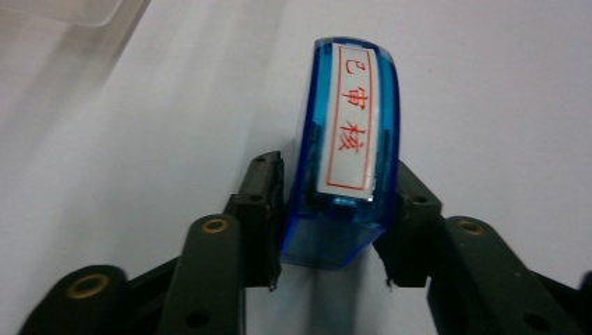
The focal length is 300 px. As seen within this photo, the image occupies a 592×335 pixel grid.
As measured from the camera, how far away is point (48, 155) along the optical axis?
0.114m

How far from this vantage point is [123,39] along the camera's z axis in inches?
5.54

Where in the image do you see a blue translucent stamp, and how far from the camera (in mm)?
[345, 147], 58 mm

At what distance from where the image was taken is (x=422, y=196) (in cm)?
7.4

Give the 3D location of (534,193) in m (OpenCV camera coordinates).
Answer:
(0.100, 0.011, 0.126)

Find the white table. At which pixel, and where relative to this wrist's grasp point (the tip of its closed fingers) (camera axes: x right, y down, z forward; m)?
[503,90], offset (0.093, -0.046, 0.035)

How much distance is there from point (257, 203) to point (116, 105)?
93mm

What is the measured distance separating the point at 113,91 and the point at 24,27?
0.058 meters

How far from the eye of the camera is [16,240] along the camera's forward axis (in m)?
0.100

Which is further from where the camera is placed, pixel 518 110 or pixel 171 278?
pixel 518 110

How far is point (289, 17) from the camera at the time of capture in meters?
0.156

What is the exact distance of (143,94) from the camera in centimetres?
12.9

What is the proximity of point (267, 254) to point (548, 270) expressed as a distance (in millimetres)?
111

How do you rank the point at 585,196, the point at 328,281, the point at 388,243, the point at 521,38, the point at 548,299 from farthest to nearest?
the point at 521,38 > the point at 585,196 > the point at 328,281 > the point at 388,243 > the point at 548,299

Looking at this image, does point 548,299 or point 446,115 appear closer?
point 548,299

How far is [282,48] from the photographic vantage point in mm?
147

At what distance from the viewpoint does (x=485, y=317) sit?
47mm

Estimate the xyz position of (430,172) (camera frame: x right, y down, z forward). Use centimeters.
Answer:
(5.6, 0.2, 12.5)

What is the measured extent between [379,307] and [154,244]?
8.0 centimetres
